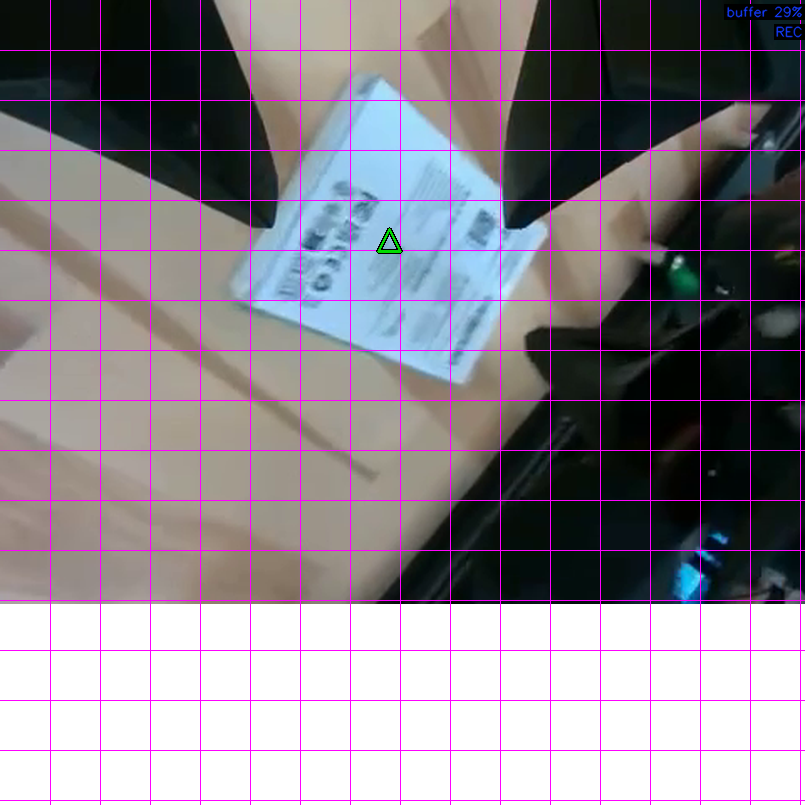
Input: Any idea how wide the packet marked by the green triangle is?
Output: 3.8 inches.
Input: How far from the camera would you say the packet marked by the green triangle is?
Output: 8.9 inches.
